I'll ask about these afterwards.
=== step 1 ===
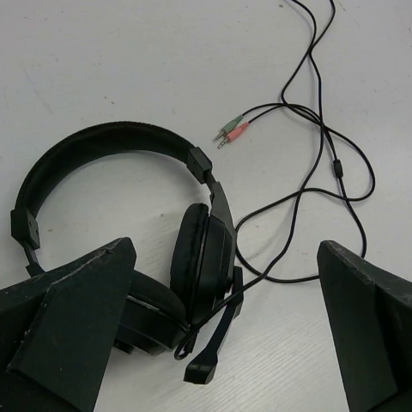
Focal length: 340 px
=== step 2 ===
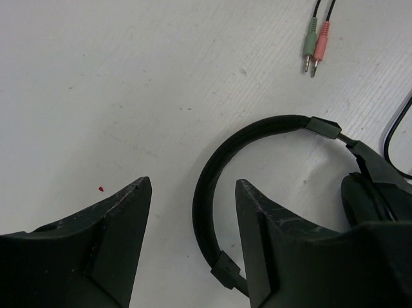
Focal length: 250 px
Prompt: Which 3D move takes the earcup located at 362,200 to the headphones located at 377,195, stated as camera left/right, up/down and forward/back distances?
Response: Right: 0.006 m; up: 0.005 m; back: 0.007 m

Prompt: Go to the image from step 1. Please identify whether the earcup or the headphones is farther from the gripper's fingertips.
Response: The earcup

